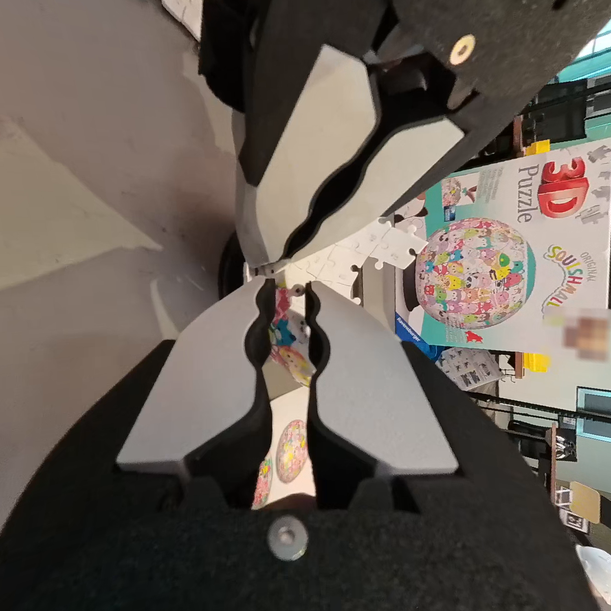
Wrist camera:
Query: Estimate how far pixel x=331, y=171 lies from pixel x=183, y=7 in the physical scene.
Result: 14.5 cm
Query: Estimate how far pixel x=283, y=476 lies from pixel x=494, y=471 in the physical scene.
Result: 20.7 cm
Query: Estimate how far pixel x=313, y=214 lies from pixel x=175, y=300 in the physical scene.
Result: 8.7 cm
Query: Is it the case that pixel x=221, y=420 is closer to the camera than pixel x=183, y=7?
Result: Yes
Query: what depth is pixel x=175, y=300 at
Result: 16.8 cm
